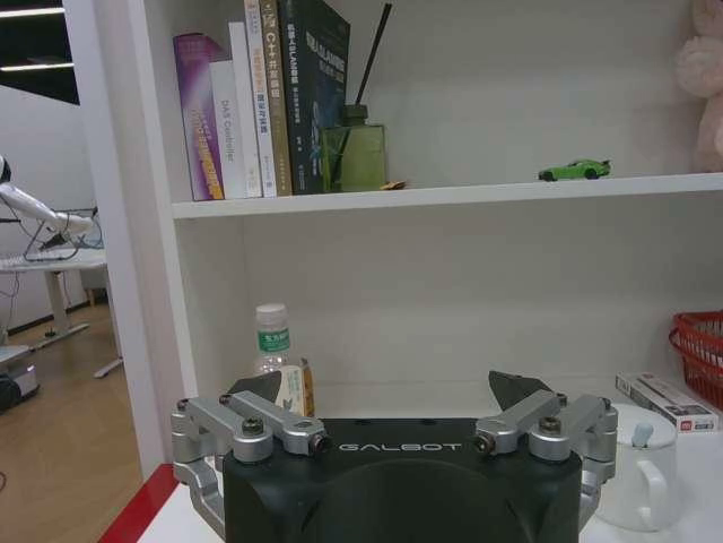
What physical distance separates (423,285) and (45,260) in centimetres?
323.2

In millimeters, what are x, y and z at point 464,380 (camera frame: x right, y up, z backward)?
(182, -183, -799)

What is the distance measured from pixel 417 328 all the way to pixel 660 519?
0.431m

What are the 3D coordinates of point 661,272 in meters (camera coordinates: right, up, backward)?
(0.498, 0.011, -0.740)

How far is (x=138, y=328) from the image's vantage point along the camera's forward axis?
82.6 centimetres

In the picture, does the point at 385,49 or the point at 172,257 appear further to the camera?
the point at 385,49

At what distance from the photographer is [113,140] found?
760 mm

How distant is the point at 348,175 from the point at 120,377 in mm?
2800

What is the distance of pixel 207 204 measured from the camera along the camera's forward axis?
1.730 ft

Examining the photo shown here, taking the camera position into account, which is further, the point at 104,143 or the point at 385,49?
the point at 104,143

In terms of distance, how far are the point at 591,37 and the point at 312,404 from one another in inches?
27.79

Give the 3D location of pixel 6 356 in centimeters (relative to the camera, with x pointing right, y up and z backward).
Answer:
(-203.3, -44.6, -251.4)

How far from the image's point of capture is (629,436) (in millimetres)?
438

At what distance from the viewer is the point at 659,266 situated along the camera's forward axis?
0.738 m

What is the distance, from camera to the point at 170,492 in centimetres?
77.5

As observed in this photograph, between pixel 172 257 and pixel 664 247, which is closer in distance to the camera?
pixel 172 257

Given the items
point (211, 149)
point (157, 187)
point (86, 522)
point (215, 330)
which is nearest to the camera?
point (157, 187)

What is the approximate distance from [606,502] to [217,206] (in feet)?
1.742

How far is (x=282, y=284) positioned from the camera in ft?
2.588

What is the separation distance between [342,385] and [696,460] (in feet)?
1.716

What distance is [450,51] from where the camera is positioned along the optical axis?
2.277 feet

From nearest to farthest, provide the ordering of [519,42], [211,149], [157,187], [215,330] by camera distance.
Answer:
[157,187] → [211,149] → [215,330] → [519,42]

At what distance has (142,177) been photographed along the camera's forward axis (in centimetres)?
77.5
